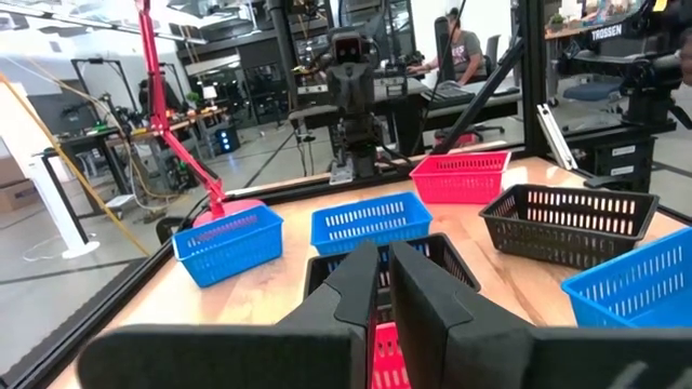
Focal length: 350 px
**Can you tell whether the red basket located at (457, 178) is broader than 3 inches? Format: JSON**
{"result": true}

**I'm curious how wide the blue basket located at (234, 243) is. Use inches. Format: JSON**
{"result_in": 5.4}

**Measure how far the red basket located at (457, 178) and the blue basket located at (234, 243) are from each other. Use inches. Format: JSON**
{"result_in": 14.1}

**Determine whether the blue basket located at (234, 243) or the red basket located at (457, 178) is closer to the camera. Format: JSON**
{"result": "blue basket"}

